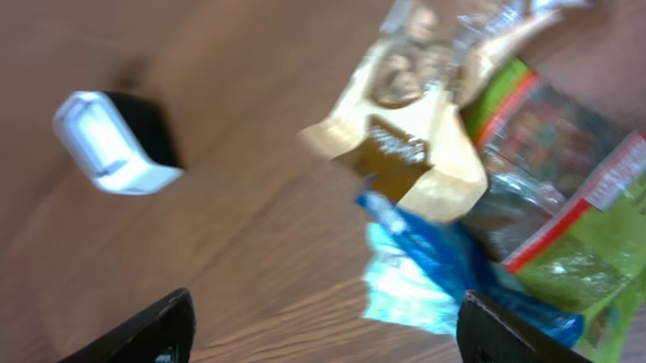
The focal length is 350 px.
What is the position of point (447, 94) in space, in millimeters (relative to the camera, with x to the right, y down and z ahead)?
(85, -59, 236)

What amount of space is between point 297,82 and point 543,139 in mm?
230

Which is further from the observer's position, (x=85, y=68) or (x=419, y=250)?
(x=85, y=68)

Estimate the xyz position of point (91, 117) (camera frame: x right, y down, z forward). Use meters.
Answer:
(-0.274, -0.076, 0.411)

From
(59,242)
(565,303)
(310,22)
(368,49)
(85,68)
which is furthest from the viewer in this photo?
(59,242)

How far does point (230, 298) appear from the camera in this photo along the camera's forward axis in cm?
42.8

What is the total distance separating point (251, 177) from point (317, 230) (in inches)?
4.02

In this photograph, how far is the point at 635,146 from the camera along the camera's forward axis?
0.201 m

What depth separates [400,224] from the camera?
270 mm

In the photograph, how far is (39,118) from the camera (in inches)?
19.93

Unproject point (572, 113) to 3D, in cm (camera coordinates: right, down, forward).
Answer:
(15.9, -4.3, 22.1)

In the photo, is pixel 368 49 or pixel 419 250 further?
pixel 368 49

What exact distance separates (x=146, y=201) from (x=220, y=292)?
18.0 centimetres

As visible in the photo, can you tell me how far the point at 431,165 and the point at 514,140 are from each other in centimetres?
5.8

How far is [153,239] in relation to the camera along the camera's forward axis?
0.499 meters

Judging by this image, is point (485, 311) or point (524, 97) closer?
point (485, 311)

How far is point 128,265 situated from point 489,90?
0.542 metres

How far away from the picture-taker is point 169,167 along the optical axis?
1.444 feet

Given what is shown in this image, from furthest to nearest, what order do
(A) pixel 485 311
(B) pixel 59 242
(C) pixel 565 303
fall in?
(B) pixel 59 242 > (C) pixel 565 303 > (A) pixel 485 311

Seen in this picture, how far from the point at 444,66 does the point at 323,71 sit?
13.7 centimetres

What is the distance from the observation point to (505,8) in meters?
0.259

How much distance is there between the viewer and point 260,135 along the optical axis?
39.0 centimetres

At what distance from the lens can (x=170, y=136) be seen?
0.465 m
